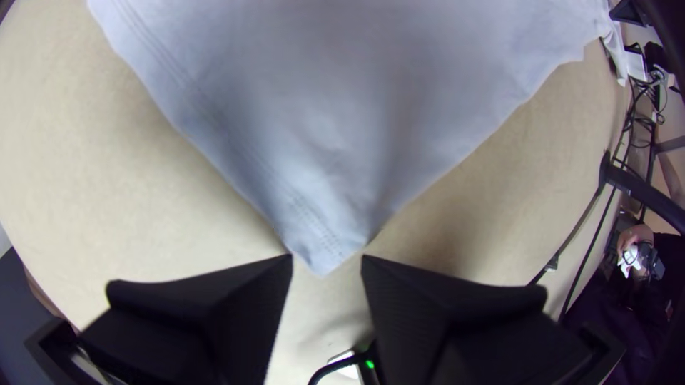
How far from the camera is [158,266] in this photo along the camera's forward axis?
10.9cm

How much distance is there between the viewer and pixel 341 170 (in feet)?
0.349

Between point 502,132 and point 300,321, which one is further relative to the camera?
point 300,321

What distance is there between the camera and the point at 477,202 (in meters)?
0.130

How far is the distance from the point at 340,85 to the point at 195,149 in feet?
0.215

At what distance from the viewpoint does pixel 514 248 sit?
158mm

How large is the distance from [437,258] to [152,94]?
0.176 metres

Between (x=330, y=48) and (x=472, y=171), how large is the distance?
0.098 metres

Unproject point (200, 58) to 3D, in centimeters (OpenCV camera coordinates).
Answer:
(-5.1, -5.5, 7.8)

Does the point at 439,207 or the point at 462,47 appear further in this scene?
the point at 439,207

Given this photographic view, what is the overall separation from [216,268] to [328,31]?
12.3cm

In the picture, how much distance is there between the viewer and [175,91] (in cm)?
8.1

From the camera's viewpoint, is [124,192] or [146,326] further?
[124,192]

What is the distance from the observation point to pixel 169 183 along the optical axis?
0.095 m

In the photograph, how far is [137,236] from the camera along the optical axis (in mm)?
100

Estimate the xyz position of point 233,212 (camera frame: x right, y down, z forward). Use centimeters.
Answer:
(-4.2, 0.8, 10.5)

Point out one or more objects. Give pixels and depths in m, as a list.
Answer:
- shirt [321,207]: 0.112 m

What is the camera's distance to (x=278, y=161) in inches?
3.98
